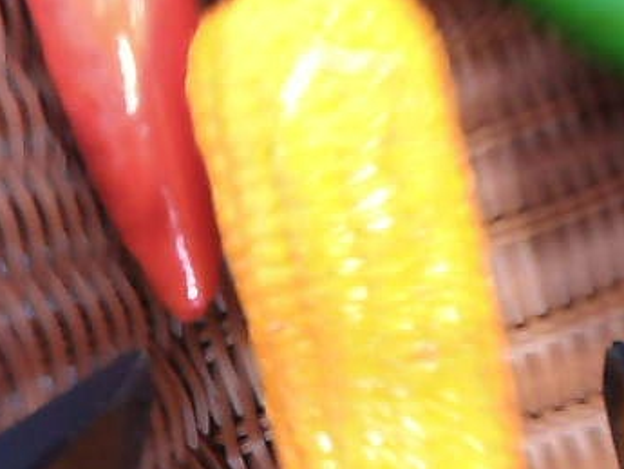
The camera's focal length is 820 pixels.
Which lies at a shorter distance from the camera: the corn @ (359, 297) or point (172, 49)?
the corn @ (359, 297)
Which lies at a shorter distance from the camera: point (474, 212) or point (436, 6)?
point (474, 212)
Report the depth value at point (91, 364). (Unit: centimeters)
16.1 centimetres
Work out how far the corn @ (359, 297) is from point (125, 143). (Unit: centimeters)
5.9 centimetres
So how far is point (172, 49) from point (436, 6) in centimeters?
6.3 centimetres
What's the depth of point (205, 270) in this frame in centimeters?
17.1 centimetres
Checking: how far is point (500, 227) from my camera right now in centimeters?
18.4 centimetres
